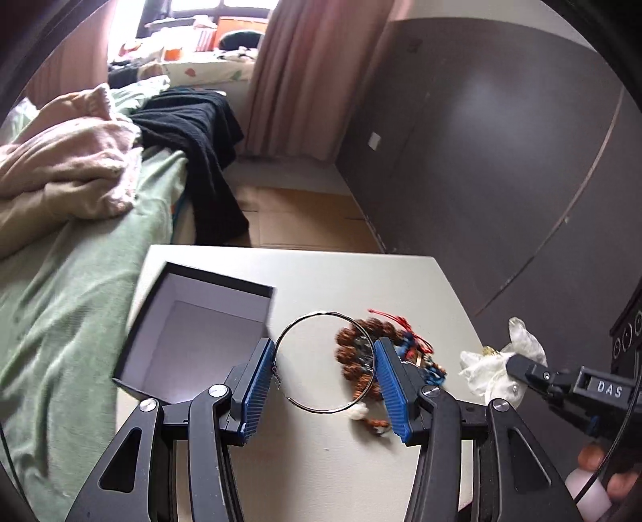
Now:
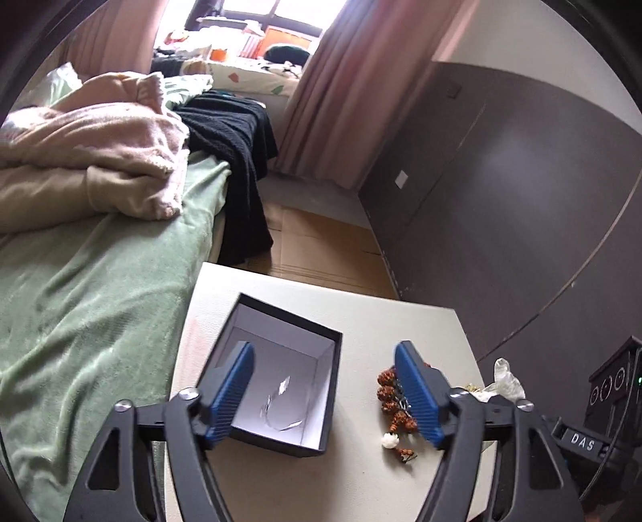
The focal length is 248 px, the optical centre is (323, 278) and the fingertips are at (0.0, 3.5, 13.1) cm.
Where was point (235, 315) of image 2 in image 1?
[169, 286]
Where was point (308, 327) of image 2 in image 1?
[244, 288]
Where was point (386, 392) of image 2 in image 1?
[345, 353]
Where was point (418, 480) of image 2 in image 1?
[399, 456]
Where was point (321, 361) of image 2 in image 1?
[264, 324]
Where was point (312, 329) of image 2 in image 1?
[248, 290]
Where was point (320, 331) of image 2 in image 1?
[255, 290]
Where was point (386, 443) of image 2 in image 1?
[351, 413]
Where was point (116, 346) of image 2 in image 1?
[76, 338]
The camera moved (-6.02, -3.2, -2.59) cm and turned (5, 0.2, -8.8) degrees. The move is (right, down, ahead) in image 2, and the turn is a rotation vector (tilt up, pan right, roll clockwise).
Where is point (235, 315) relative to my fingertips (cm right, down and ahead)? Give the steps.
Match in image 1: (169, 286)
Lens distortion: too large to triangulate
Estimated depth ≈ 21.7 cm
Right of the camera ≈ -8.1 cm
Down from the camera ≈ 3.4 cm
From the fingertips = (right, down, depth) - fingertips = (-8.1, 3.4, 21.7) - (0.0, 3.5, 13.1) = (-8.1, -0.1, 8.6) cm
Is that point where the fingertips would close? no
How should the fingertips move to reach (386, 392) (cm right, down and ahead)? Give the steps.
Match in image 1: (345, 353)
Lens distortion: too large to triangulate
Estimated depth ≈ 23.8 cm
Right of the camera ≈ 6.8 cm
Down from the camera ≈ 12.1 cm
From the fingertips = (right, down, depth) - fingertips = (6.8, 12.1, 23.8) - (0.0, 3.5, 13.1) = (6.8, 8.6, 10.7) cm
Is that point where the fingertips would close? no
